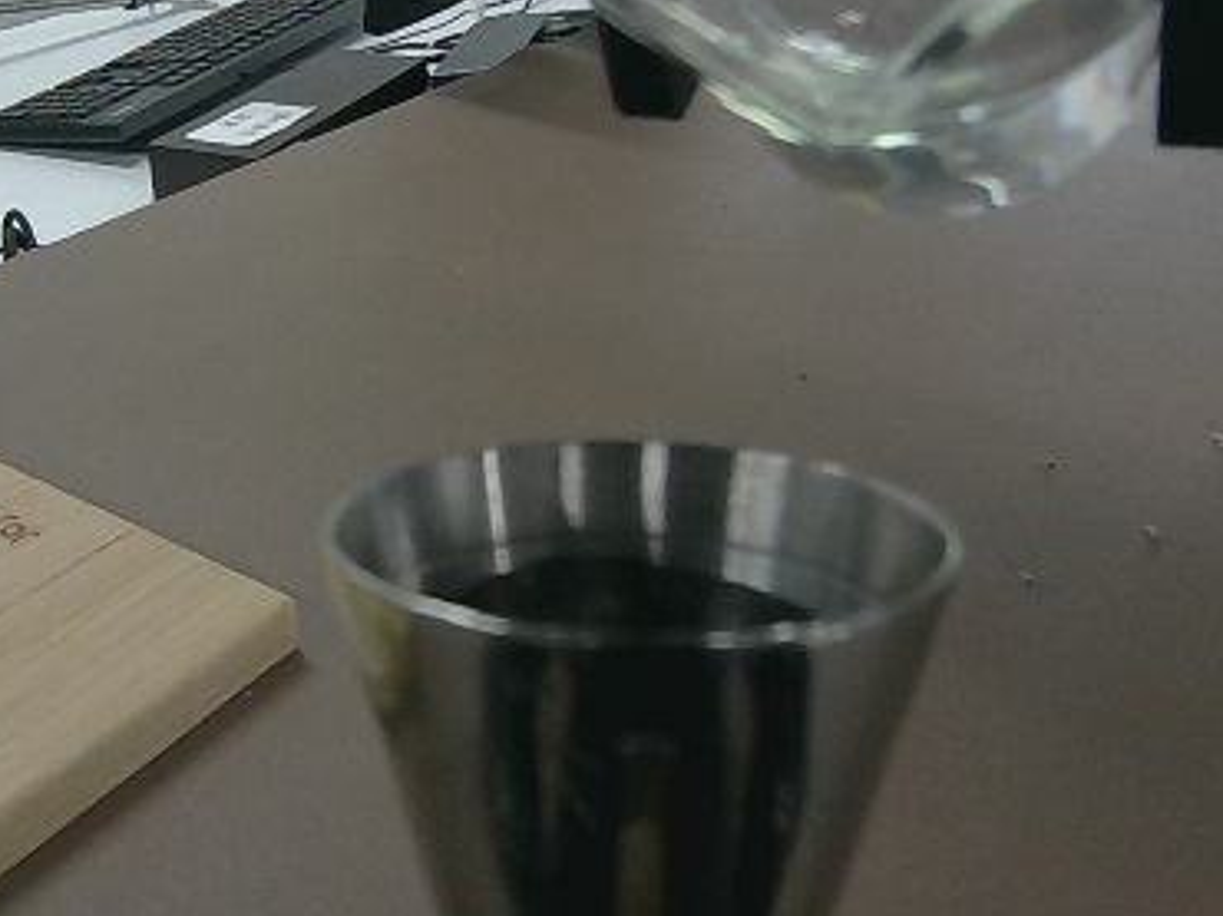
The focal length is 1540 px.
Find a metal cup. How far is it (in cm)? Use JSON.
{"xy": [636, 715], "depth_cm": 10.3}
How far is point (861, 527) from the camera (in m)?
0.129
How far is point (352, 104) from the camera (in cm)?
102.5
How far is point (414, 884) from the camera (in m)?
0.350
